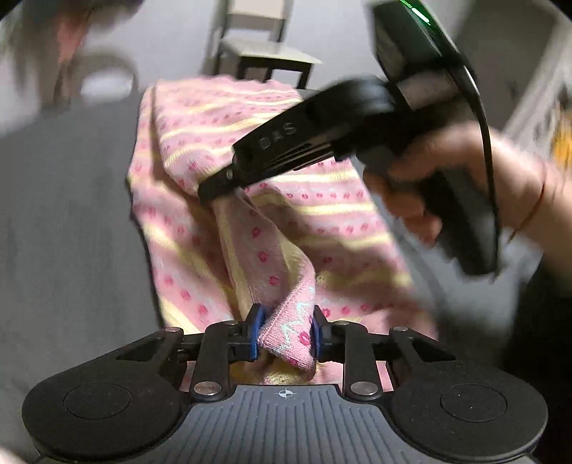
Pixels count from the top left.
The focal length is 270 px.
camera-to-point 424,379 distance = 5.9 centimetres
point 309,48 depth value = 132.4 centimetres
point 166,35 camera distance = 96.6 centimetres
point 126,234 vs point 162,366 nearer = Point 162,366
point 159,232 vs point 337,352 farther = Point 159,232
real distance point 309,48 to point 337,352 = 176.1 centimetres
